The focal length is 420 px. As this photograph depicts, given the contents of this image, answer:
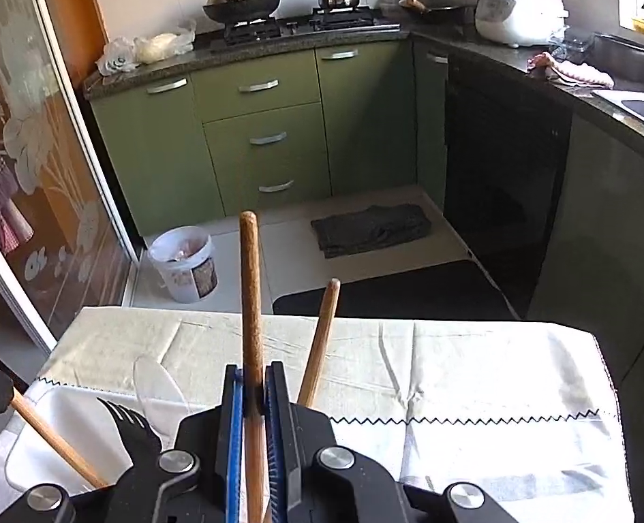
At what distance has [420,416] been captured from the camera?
326 mm

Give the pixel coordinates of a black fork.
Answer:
(129, 429)

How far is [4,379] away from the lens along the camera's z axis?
121mm

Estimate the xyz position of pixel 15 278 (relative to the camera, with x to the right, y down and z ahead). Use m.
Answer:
(-0.674, 0.033, 0.752)

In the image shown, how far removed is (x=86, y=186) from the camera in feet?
4.286

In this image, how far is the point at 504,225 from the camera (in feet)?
3.990

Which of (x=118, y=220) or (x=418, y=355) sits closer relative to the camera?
(x=418, y=355)

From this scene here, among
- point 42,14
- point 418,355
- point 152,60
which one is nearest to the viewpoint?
point 418,355

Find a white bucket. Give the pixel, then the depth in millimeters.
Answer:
(182, 265), 1412 millimeters

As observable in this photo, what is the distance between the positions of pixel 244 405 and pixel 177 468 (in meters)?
0.038

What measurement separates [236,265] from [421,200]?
0.866 meters

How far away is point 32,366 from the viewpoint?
1.287 metres

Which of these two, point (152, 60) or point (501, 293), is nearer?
point (501, 293)

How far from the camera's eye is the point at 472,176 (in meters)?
1.337

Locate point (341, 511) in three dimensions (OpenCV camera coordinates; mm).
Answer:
(5, 46, 69)

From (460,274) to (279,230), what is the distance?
79.7cm

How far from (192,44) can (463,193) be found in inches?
48.68

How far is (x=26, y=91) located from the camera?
3.028ft

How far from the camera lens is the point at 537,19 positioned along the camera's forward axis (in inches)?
41.28
